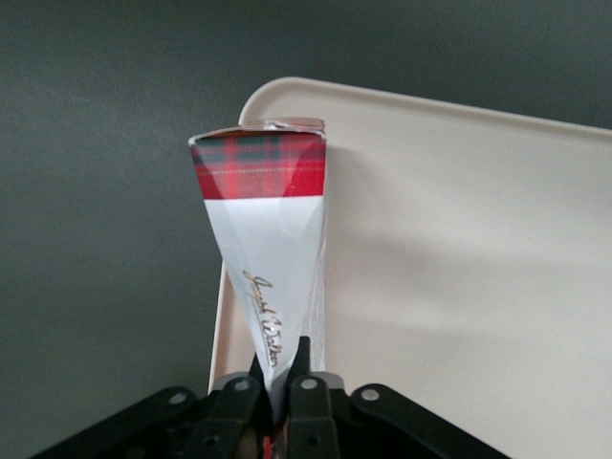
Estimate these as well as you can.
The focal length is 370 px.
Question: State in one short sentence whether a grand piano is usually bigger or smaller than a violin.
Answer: A grand piano is much bigger than a violin.

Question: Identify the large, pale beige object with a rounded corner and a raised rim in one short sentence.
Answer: It is a tray.

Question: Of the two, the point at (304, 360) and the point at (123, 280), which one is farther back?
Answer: the point at (123, 280)

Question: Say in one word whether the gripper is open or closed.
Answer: Closed

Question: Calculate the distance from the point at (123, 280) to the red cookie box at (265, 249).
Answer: 16.6 cm

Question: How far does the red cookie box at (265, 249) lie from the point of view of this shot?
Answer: 12.2 cm

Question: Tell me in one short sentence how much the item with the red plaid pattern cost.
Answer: I can't tell its price from the photo.

